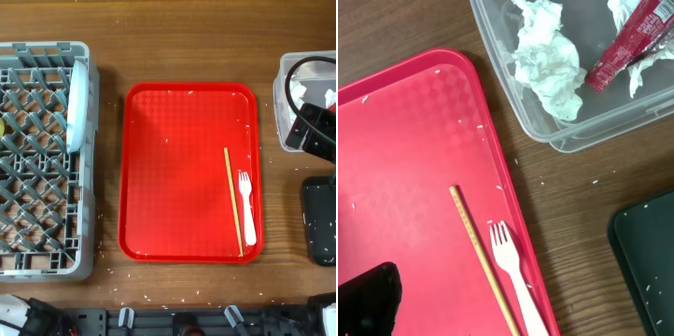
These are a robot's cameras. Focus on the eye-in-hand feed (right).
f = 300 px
- Checking: how far is the fork at (515, 281) from the red sachet at (646, 33), in metres? A rough figure will do.
= 0.29
- How far away from the viewer does the red sachet at (646, 33) sit, in metres? A rough figure will do.
= 0.28
- How far into the scene is the fork at (515, 281), counting from the camera, in metres? A rough figure will do.
= 0.33
